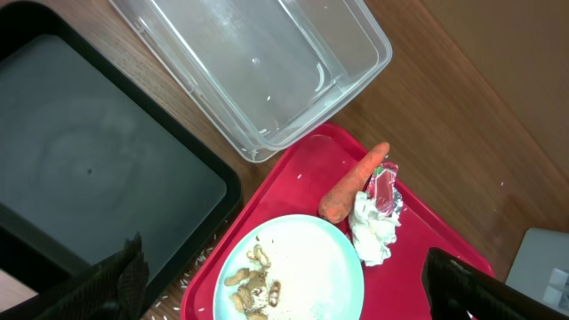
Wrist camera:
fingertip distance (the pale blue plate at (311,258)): 27.5 cm
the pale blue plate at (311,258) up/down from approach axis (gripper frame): 19.1 cm down
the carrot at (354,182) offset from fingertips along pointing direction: 23.9 cm
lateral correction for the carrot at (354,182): Right
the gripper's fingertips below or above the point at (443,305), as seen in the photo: Above
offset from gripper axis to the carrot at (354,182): 8.6 cm right, then 10.9 cm down
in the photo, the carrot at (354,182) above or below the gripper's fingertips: Above
